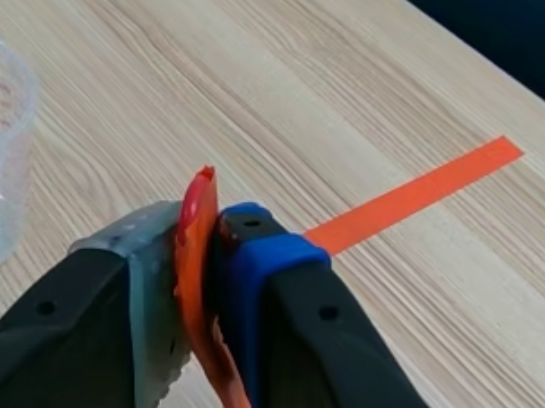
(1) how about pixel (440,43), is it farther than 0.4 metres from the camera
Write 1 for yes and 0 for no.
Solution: 1
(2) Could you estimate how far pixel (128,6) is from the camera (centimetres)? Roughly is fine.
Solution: 49 centimetres
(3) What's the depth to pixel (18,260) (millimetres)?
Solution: 331 millimetres
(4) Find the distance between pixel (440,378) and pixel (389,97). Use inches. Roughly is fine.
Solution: 8 inches
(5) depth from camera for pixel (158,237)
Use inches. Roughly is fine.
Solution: 4 inches
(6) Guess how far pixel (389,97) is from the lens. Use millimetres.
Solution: 470 millimetres
